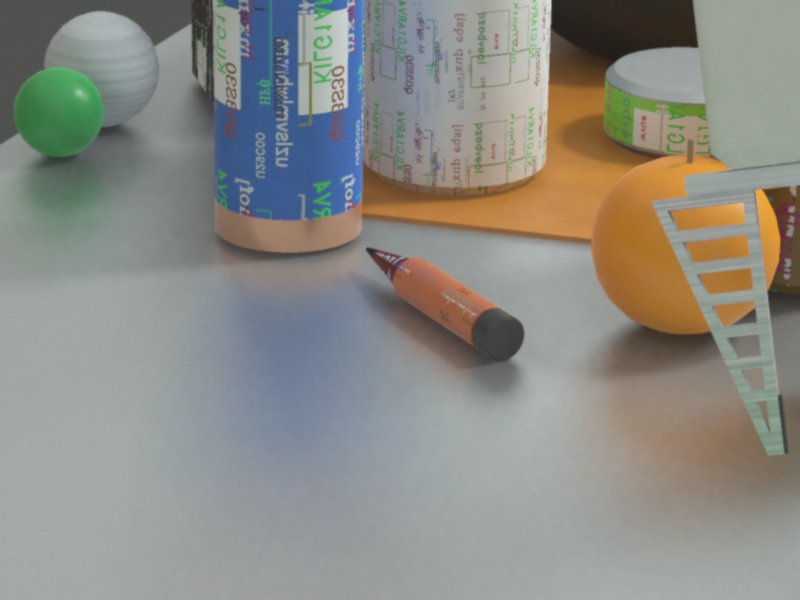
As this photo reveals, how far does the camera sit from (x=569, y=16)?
5.040 feet

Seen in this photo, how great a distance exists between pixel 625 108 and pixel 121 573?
1.642 feet

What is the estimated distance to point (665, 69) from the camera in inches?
56.62

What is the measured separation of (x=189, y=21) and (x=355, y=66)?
3.147 m

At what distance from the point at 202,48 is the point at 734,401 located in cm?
45.8

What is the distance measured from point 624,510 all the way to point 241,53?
31.4cm

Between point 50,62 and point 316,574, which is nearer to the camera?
point 316,574

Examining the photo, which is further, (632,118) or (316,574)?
(632,118)

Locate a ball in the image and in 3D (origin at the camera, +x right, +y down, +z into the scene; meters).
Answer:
(58, 112), at (-0.162, -0.089, 1.390)

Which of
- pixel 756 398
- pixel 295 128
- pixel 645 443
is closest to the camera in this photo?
pixel 756 398

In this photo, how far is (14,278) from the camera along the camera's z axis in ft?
4.141

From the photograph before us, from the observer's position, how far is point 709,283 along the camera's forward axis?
117.7cm

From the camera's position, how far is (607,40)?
5.037 ft

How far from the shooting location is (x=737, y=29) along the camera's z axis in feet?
2.739

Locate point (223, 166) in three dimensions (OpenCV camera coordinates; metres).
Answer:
(-0.078, -0.059, 1.292)

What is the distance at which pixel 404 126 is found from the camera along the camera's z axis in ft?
4.443

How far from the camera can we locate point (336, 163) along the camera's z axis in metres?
1.284

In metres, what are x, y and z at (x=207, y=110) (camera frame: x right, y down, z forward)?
(-0.098, -0.096, 1.488)
